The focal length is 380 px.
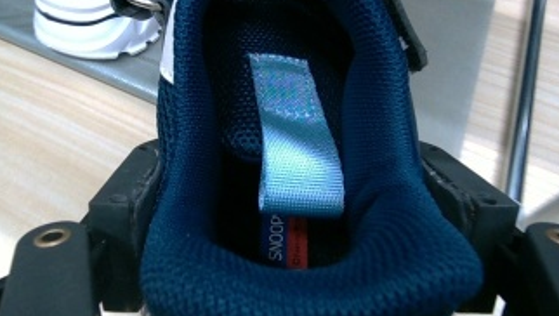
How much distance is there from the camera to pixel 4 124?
0.699 ft

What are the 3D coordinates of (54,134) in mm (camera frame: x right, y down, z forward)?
(-132, -14, 212)

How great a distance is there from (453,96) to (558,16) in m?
0.130

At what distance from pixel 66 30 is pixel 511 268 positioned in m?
0.242

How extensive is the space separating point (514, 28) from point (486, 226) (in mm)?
269

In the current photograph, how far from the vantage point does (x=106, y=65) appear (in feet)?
0.751

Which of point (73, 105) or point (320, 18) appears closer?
point (320, 18)

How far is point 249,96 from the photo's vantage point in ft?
0.280

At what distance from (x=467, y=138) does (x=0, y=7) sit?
1.082 ft

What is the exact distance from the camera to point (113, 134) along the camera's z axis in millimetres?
215

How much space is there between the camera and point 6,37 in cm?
24.1

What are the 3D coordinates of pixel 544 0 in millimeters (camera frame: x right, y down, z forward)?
(197, -118, 290)

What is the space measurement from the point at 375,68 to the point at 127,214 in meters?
0.056

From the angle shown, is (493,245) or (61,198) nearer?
(493,245)

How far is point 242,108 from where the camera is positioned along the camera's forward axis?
8.4 cm

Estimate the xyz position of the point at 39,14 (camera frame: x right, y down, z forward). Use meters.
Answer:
(-0.148, -0.088, 0.217)

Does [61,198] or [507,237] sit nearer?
[507,237]

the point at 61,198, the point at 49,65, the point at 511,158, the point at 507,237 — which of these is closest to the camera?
the point at 507,237

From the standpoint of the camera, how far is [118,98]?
22.8cm

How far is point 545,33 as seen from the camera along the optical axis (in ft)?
0.918

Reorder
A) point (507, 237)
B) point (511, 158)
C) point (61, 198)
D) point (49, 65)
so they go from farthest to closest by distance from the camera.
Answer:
1. point (49, 65)
2. point (511, 158)
3. point (61, 198)
4. point (507, 237)

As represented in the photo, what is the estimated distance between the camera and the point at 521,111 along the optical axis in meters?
0.235

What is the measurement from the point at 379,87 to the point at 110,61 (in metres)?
0.206
